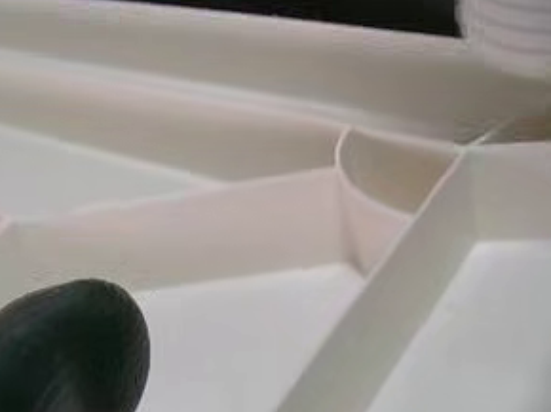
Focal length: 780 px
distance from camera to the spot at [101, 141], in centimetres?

about 25.9 centimetres

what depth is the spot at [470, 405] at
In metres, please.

about 0.147 metres

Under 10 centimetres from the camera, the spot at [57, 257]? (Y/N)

N

